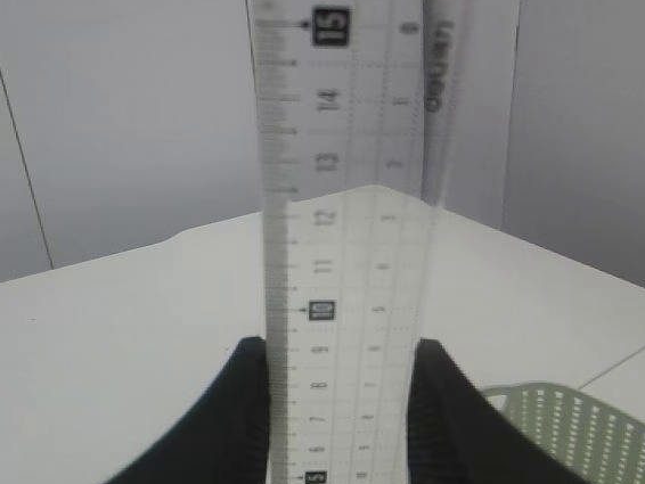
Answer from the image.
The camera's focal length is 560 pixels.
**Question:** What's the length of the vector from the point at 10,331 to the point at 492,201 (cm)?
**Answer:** About 91.1 cm.

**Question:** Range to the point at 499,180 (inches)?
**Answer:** About 45.5 in.

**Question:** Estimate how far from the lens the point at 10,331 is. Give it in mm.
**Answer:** About 655 mm.

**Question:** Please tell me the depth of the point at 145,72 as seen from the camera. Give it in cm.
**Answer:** About 93.1 cm.

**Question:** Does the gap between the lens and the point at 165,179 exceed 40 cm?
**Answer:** Yes.

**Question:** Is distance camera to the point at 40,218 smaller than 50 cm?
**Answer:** No.

